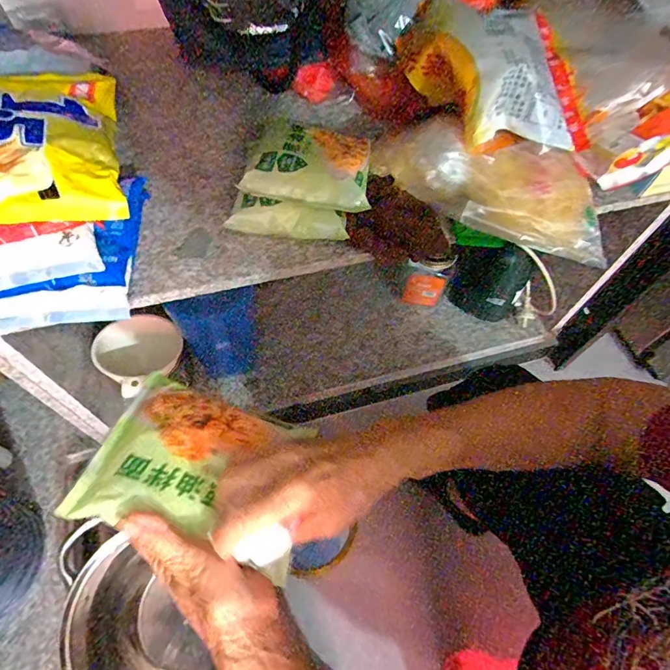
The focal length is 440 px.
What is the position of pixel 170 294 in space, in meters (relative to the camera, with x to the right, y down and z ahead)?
(-0.167, -0.041, 0.448)

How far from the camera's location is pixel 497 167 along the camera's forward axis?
0.456m

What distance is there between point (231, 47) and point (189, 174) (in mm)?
207

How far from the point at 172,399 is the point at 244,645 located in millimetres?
187

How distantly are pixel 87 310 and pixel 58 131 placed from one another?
15.3cm

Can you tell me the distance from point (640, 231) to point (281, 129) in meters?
0.526

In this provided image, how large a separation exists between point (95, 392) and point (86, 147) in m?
0.385

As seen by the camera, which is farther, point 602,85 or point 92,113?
point 602,85

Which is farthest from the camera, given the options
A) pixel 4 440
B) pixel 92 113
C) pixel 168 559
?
pixel 4 440

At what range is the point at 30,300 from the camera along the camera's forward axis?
1.344ft

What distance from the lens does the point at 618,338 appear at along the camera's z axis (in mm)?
875

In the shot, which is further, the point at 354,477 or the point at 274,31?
the point at 274,31

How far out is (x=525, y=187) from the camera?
46.5 cm

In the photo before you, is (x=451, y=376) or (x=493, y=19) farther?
(x=451, y=376)

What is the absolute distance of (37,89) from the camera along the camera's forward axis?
0.389m

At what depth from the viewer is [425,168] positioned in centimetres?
46.5

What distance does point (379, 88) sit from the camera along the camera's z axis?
0.547 m

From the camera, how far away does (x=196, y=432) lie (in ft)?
1.160

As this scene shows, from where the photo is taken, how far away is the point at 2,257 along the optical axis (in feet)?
1.214

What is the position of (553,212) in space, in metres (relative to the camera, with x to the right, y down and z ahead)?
(0.233, -0.130, 0.469)

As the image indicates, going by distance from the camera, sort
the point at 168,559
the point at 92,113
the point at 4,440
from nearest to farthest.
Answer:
1. the point at 168,559
2. the point at 92,113
3. the point at 4,440

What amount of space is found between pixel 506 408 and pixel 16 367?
0.510m

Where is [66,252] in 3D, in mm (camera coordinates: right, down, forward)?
(-233, -71, 382)
